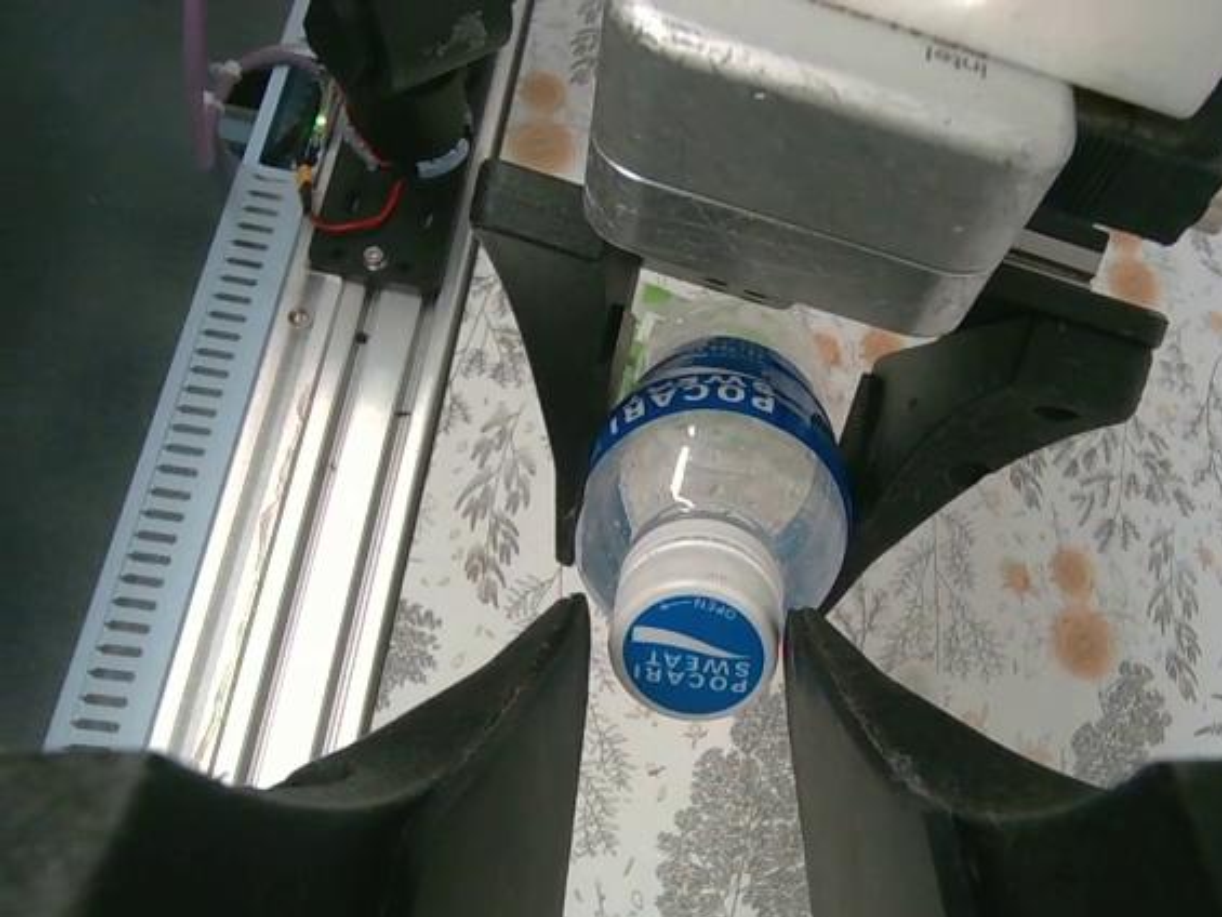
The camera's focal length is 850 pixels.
the blue logo near (695,649) physical width (centimeters): 2.4
3D distance between the blue logo near (695,649) and the white cap near (699,595) (centimeters): 1.0
camera range to the white cap near (699,595) (centimeters): 14.0
depth of the blue logo near (695,649) (centimeters): 14.3
